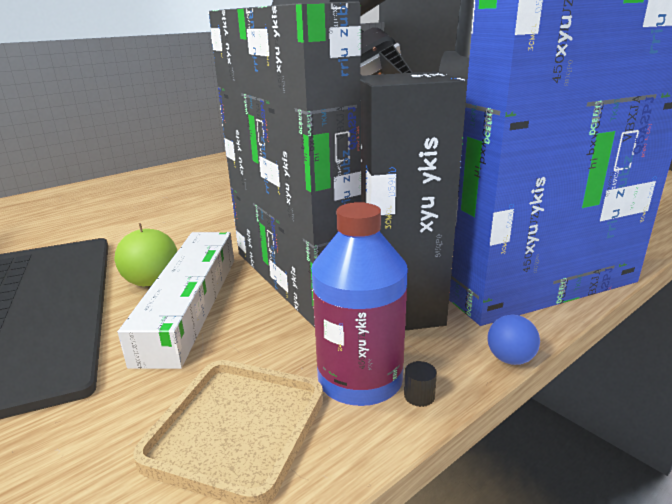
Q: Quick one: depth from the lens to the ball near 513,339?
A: 38.3 cm.
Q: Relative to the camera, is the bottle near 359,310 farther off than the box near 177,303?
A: No.
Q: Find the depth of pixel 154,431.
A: 33.3 cm.
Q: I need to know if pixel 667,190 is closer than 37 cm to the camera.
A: No.
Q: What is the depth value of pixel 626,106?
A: 41.3 cm.
